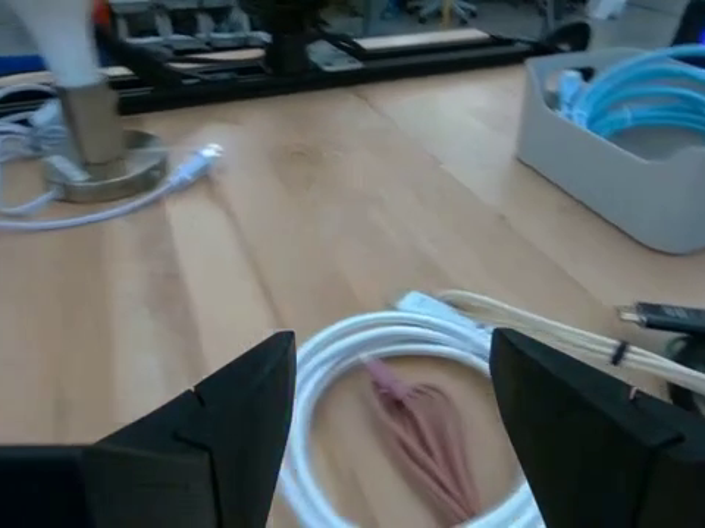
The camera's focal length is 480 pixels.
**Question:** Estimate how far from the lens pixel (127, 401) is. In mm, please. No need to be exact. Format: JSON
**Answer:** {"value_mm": 229}

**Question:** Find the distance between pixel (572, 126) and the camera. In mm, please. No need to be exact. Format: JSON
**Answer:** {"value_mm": 372}

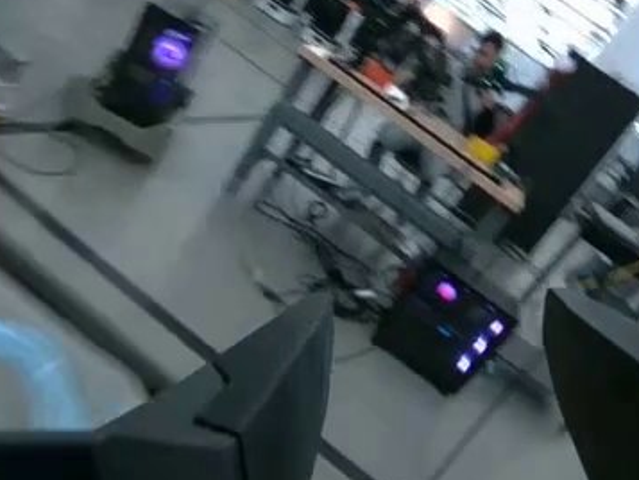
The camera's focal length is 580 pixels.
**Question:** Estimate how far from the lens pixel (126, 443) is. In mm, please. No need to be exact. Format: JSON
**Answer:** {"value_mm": 41}

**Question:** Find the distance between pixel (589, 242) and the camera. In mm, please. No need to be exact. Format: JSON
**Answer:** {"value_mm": 2795}

